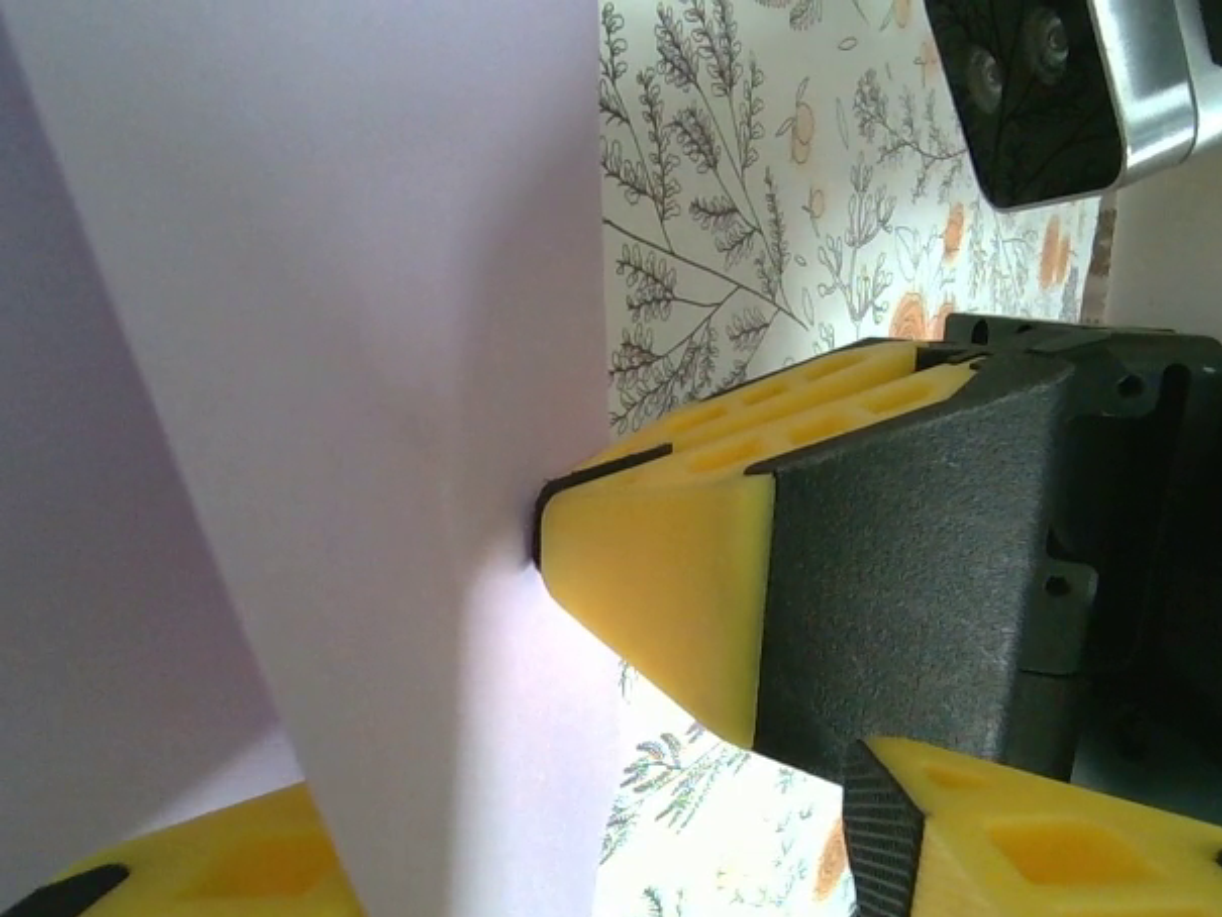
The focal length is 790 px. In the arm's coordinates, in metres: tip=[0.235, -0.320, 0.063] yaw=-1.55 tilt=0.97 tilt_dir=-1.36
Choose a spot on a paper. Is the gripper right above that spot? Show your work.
Paper: at (366, 162)
Where the gripper would land: (409, 662)
Offset right in the image ≈ -0.002 m
Offset up in the image ≈ 0.070 m
Image right, in the arm's axes = (cos(yaw), sin(yaw)) = (cos(-1.55), sin(-1.55)) = (0.021, -1.000)
Image up, in the arm's axes = (-sin(yaw), cos(yaw)) = (1.000, 0.021)
Move = offset right · image right + offset up · image up = -0.002 · (0.021, -1.000) + 0.070 · (1.000, 0.021) = (0.070, 0.003) m
Target = tip + move = (0.235, -0.320) + (0.070, 0.003) = (0.305, -0.317) m
Distance to move = √(0.070² + 0.003²) = 0.070 m
Lined up (within 0.02 m)? 0.070 ≥ 0.02, so no
